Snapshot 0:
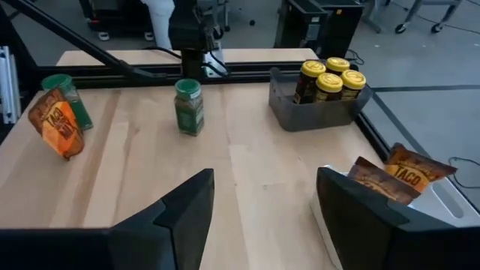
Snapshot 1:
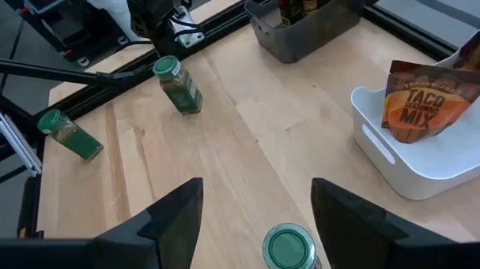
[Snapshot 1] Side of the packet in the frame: right.
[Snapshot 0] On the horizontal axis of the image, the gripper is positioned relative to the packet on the right.
